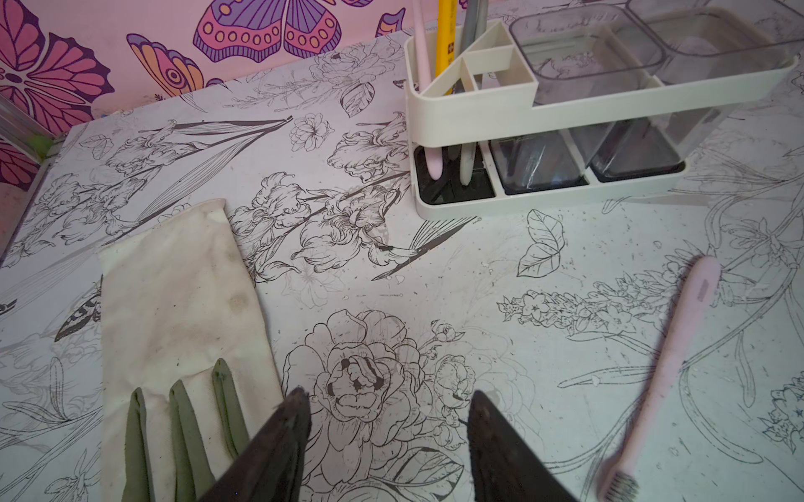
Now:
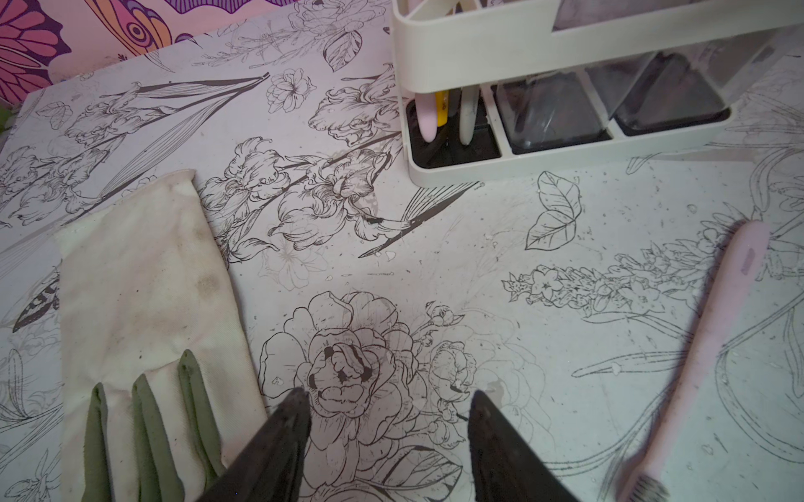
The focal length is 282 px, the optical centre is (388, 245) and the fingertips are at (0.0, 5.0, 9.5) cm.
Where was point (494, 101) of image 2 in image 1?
[489, 149]
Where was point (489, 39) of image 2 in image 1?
[483, 111]
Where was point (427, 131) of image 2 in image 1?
[433, 173]
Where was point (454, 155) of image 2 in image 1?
[456, 193]
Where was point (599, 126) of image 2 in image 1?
[578, 173]
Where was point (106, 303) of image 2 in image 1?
[145, 316]
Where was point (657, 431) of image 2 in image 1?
[631, 435]
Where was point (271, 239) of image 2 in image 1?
[294, 262]
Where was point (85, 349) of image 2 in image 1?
[125, 358]
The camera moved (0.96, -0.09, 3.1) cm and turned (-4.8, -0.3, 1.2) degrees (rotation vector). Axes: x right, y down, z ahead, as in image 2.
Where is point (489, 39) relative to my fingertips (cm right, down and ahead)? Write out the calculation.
In image 1: (483, 111)
Lens distortion: small
Corrected for the turn = (483, 111) rotated by (4.8, 0.3, -1.2) degrees = (486, 78)
Shift in y = 78 - 39 = 39 px
Pixels from centre = 78 - 245 = -167 px
Depth = (focal length * move down - pixels from centre * move ahead) / shift = (282 * (-0.09) - (-167) * 3.1) / 39 = (-25.38 - (-517.7)) / 39 = 492.32 / 39 = 12.6 cm
Right of the camera ≈ 4.5 cm
Down from the camera ≈ -8.6 cm
Offset = (right, down, depth) - fingertips = (4.5, -8.6, 12.6) - (0.0, 5.0, 9.5) = (4.5, -13.6, 3.1) cm
Would the fingertips close on that exact spot? no
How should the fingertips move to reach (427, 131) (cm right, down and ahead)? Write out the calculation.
In image 1: (433, 173)
Lens distortion: small, but non-square pixels can throw off triangulation
Depth by eye ≈ 22.3 cm
Right of the camera ≈ 3.1 cm
Down from the camera ≈ -8.5 cm
Offset = (right, down, depth) - fingertips = (3.1, -8.5, 22.3) - (0.0, 5.0, 9.5) = (3.1, -13.5, 12.8) cm
Would the fingertips close on that exact spot? no
